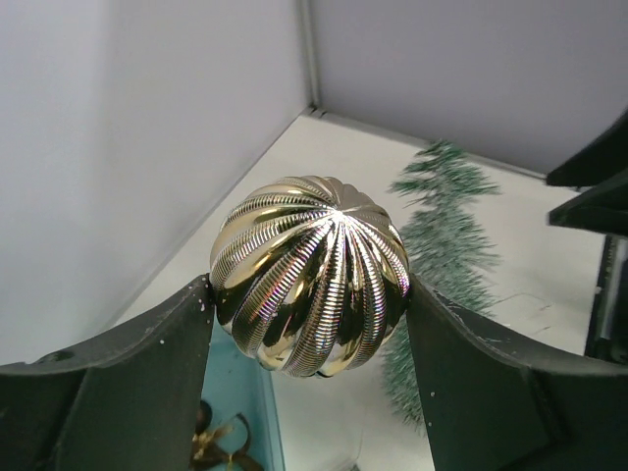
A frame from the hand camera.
Range to the spot at (x=444, y=226), in inches? Digits only.
11.3

ok so the spot at (x=493, y=287) and the spot at (x=108, y=401), which one is further away from the camera in this shot
spot at (x=493, y=287)

is the spot at (x=351, y=317) behind the spot at (x=569, y=169) depth-wise
no

Depth reading at the spot at (x=405, y=109), in inches? Digits only.
36.0

Tell me the distance between the camera and the spot at (x=607, y=90). (in inches) Digits only.
26.6

